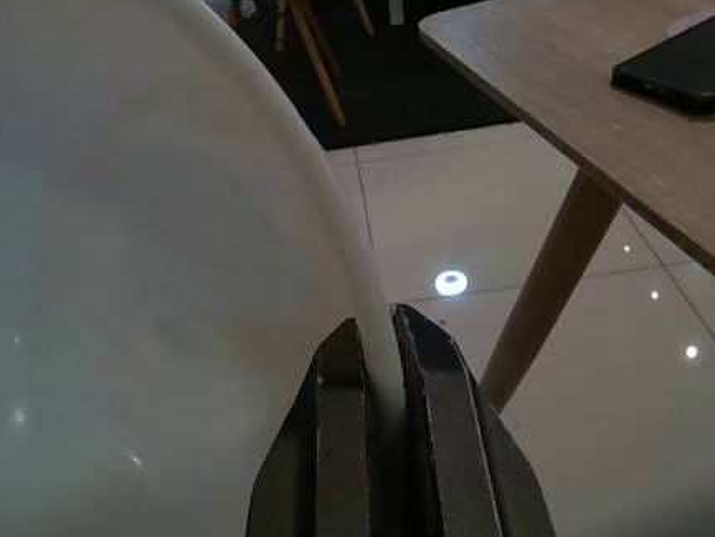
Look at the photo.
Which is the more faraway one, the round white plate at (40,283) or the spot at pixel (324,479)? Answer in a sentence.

Between the round white plate at (40,283) and the spot at pixel (324,479), the one lying at greater depth is the round white plate at (40,283).

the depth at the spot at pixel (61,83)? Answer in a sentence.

The camera sees the spot at pixel (61,83) at a depth of 11.3cm.

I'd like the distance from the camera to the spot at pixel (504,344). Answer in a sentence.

From where the picture was taken, the spot at pixel (504,344) is about 74.1cm away.

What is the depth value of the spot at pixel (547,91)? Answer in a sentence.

The spot at pixel (547,91) is at a depth of 44.3cm.

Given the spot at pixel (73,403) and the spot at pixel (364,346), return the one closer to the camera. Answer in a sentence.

Of the spot at pixel (73,403) and the spot at pixel (364,346), the lower depth value goes to the spot at pixel (364,346).

